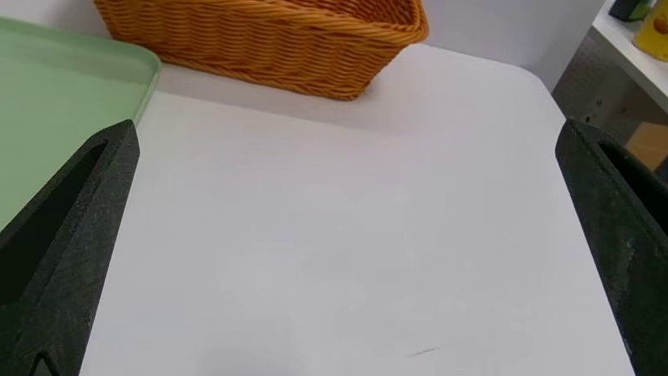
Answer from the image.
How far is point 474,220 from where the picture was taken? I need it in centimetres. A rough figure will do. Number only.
41
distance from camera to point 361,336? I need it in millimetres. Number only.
306
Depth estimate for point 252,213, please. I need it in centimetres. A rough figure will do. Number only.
35
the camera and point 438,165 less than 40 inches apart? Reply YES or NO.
YES.
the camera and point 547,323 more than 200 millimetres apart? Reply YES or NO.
YES.
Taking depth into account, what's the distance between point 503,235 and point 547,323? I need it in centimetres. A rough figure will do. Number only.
7
